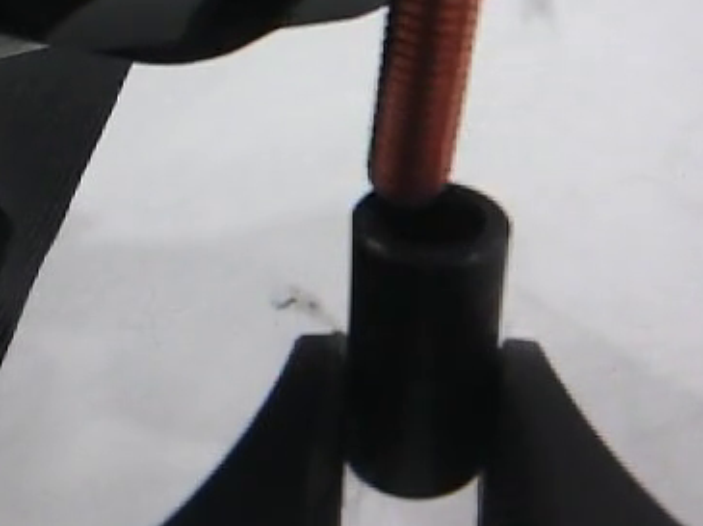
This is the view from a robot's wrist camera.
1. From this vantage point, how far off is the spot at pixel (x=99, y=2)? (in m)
Approximately 0.111 metres
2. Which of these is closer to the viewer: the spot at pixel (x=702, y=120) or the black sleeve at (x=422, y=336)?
The black sleeve at (x=422, y=336)
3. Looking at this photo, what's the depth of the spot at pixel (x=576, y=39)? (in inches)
Approximately 17.5 inches
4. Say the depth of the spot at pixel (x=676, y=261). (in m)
Approximately 0.295 metres
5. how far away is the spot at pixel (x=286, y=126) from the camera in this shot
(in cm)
Approximately 45.3 centimetres
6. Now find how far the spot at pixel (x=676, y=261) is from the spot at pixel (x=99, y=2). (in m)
Approximately 0.229 metres
